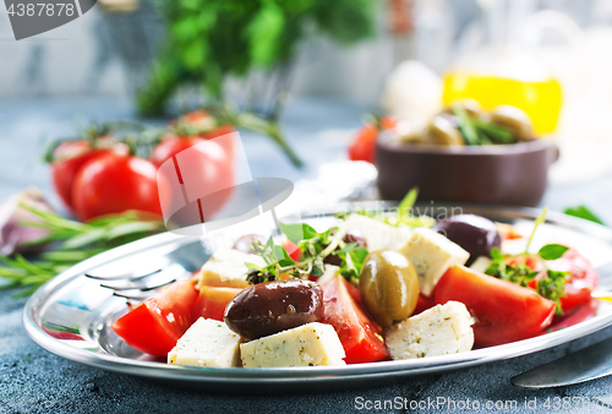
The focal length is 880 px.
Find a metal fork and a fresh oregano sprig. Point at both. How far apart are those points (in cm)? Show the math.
Metal fork: pixel (141, 281), depth: about 38.7 cm
Fresh oregano sprig: pixel (529, 272), depth: about 36.9 cm
Offset across the image: about 16.6 cm
Depth offset = 38.7 - 36.9 = 1.8 cm
Distance = sqrt(offset across the image^2 + depth offset^2) = sqrt(16.6^2 + 1.8^2) = 16.7 cm
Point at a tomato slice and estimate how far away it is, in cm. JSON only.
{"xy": [496, 305], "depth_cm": 35.1}
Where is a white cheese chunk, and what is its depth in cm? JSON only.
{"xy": [295, 348], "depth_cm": 31.1}
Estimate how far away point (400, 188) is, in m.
0.548
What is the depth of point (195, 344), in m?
0.321
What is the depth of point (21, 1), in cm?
60.7
